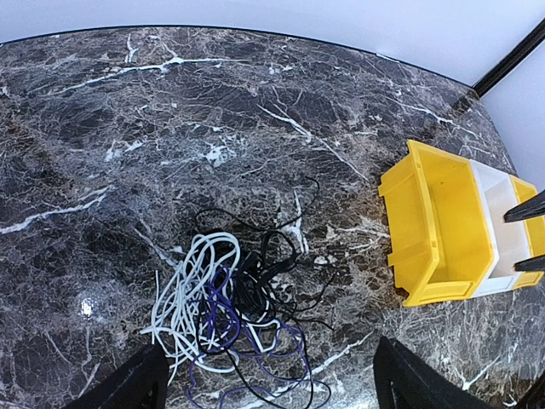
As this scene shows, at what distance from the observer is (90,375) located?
0.196 metres

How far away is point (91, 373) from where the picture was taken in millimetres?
197

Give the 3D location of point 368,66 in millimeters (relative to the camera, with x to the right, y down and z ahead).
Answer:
(187, -252, 469)

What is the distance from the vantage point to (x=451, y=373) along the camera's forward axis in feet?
0.936

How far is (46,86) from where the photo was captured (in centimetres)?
28.6

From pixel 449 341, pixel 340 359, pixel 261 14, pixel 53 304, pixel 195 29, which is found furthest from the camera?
pixel 261 14

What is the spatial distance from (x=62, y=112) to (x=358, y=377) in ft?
1.472

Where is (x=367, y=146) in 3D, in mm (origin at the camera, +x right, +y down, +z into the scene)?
(141, -83, 383)

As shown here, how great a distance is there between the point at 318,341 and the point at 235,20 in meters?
0.485

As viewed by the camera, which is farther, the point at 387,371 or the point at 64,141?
the point at 64,141

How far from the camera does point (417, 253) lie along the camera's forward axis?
0.891ft

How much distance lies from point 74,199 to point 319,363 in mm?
293

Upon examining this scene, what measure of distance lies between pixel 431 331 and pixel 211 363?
0.870 feet

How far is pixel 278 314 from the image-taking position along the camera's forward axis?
0.872ft

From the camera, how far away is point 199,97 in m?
0.338

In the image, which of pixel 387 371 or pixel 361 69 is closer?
pixel 387 371

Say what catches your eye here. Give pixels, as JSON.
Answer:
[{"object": "cables", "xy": [231, 316]}]

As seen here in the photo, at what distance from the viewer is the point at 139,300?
0.236m
